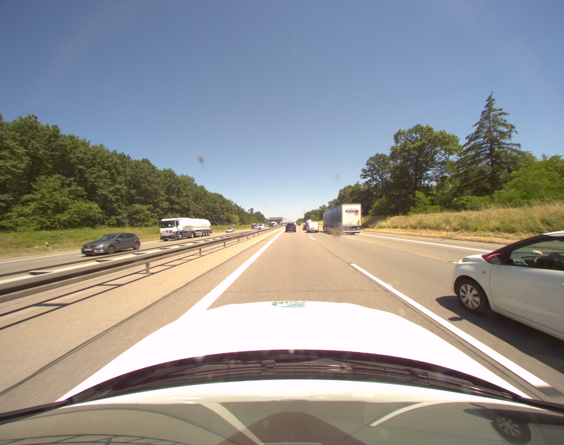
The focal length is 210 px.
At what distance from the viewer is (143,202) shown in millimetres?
58198

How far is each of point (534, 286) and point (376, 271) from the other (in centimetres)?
408

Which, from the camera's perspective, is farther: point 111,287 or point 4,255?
point 4,255

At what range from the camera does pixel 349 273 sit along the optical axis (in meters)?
6.46

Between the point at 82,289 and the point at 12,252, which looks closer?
the point at 82,289

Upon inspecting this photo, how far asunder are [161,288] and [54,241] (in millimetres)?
27836

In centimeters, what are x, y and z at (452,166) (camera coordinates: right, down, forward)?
(2529, -829, 3207)

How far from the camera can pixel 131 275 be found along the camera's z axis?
680cm

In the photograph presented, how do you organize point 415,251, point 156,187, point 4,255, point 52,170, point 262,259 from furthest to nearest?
point 156,187 > point 52,170 > point 4,255 > point 415,251 > point 262,259

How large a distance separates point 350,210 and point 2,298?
26358 mm

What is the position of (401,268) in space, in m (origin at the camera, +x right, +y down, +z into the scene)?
(3.84, 1.54, 7.03)

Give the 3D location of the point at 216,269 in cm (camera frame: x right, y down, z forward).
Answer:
(-238, 163, 718)

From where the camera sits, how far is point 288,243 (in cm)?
1650

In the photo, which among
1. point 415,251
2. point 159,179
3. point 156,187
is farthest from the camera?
point 159,179

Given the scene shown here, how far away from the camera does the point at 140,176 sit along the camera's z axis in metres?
52.1

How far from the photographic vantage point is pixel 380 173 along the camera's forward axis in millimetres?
60343

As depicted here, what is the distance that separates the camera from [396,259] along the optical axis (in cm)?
863

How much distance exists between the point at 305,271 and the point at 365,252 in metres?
5.34

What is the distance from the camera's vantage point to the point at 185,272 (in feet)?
22.9

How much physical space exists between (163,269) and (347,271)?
6.33 m

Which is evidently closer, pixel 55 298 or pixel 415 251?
pixel 55 298

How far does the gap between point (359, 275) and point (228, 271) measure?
13.6 ft

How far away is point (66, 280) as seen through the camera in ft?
13.0
